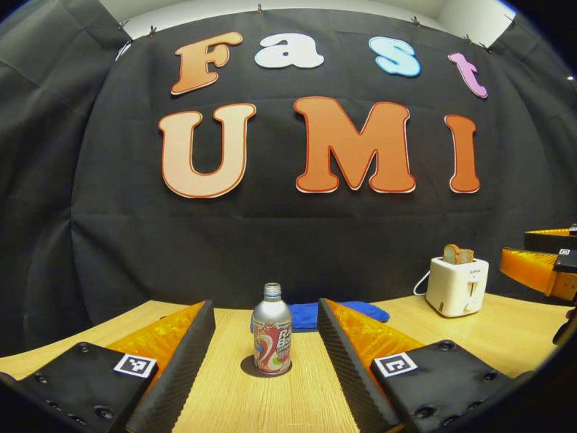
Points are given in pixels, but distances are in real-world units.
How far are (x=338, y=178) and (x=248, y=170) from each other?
0.256 metres

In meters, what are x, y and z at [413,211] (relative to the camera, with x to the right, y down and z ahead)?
(0.385, -0.012, 0.644)

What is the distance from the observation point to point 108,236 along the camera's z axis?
24.95 inches

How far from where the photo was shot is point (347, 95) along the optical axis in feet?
2.089

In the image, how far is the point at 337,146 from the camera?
62.7 centimetres

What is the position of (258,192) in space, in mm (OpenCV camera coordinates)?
(-81, -77, 640)

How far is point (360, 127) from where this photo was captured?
0.633m

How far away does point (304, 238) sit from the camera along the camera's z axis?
2.105 ft

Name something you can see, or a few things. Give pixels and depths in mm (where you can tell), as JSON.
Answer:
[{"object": "silver water bottle", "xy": [272, 332]}, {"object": "dark round mat", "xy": [248, 367], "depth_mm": 347}, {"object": "wooden table", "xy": [269, 420]}, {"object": "white toaster", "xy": [456, 285]}, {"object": "folded blue cloth", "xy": [368, 312]}]

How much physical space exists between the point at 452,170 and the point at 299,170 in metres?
0.521

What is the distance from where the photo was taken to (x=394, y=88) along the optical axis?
0.641 m

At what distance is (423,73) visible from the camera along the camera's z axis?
635 mm

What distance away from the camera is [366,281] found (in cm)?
65.4

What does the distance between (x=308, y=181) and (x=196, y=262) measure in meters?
0.426

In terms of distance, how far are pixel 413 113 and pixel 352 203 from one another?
0.429m
